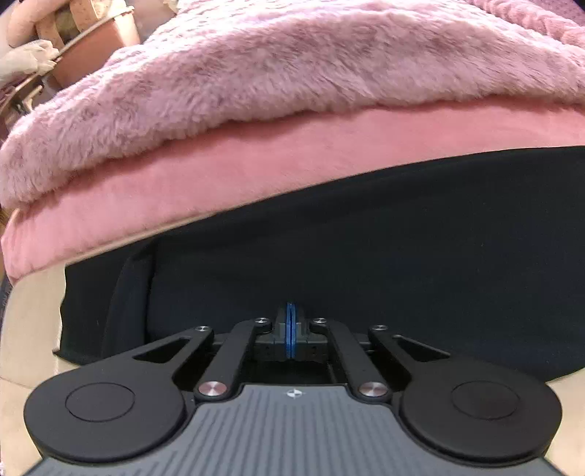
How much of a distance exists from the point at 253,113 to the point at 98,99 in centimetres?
16.1

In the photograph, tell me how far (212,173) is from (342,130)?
0.388 feet

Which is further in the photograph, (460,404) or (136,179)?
(136,179)

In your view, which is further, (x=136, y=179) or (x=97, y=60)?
(x=97, y=60)

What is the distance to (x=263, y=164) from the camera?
22.3 cm

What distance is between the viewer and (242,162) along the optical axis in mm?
224

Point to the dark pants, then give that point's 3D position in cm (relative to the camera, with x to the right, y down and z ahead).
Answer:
(366, 227), at (4.7, -1.1, 17.9)

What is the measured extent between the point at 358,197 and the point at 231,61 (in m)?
0.158

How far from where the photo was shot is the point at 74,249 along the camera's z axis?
0.757 feet

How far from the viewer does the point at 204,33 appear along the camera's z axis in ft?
0.654

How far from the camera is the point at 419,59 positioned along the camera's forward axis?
0.198 meters

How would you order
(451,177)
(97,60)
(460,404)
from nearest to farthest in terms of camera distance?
(460,404) → (451,177) → (97,60)

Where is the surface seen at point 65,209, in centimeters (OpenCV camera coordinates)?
(-26.6, -4.0, 23.4)

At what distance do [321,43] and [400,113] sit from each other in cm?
9.7

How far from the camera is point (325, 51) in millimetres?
194

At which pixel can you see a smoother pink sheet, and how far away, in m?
(256, 172), 0.222 m

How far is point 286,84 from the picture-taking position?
0.666ft

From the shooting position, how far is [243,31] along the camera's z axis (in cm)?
18.6

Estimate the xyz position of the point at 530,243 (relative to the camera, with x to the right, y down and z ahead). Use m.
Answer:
(0.170, -0.001, 0.143)

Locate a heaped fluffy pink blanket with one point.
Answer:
(293, 73)
